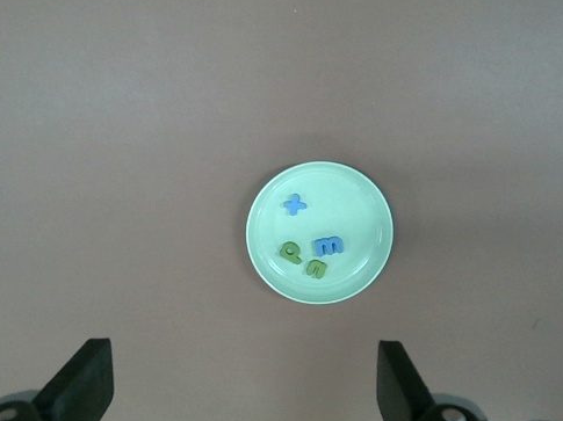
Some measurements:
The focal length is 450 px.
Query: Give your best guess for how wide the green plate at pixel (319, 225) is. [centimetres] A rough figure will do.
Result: 20
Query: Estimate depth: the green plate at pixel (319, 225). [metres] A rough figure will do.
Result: 0.63
